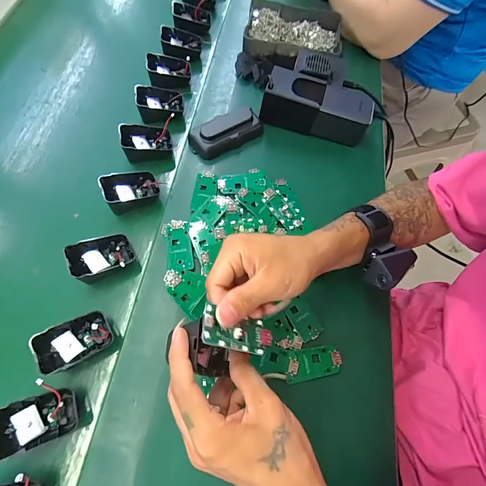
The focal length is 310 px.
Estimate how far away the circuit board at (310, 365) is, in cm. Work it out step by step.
Edge pixels: (285, 373), (342, 361)
Real size ≈ 6.3 cm
Apparent size = √((342 - 285)² + (373 - 361)²) = 58 px
Depth = focal length · real size / apparent size = 310 · 6.3 / 58 = 33.7 cm
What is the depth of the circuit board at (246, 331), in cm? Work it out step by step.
Edge pixels: (201, 320), (271, 345)
Real size ≈ 5.9 cm
Apparent size = √((271 - 201)² + (345 - 320)²) = 74 px
Depth = focal length · real size / apparent size = 310 · 5.9 / 74 = 24.7 cm
